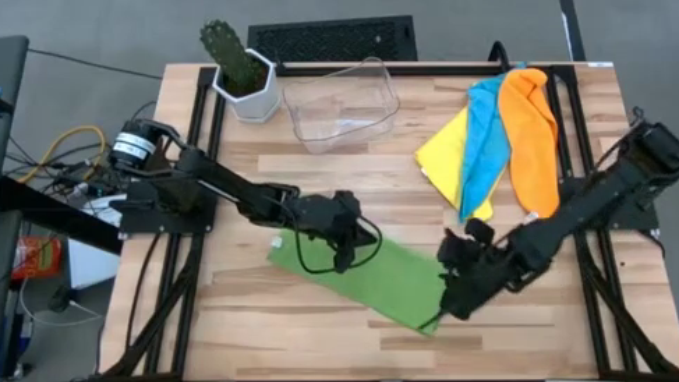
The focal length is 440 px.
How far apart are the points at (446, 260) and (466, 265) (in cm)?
3.8
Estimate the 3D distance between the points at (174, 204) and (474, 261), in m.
0.59
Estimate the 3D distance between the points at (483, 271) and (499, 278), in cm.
2.9
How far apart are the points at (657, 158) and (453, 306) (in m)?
0.41
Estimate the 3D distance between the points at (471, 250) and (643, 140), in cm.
33.5
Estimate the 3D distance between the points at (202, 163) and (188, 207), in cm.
25.7
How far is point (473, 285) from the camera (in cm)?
68.7
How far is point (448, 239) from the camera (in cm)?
80.4
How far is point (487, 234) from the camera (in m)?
0.87
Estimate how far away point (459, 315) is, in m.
0.79
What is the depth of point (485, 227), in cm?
86.9
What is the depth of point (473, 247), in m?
0.81
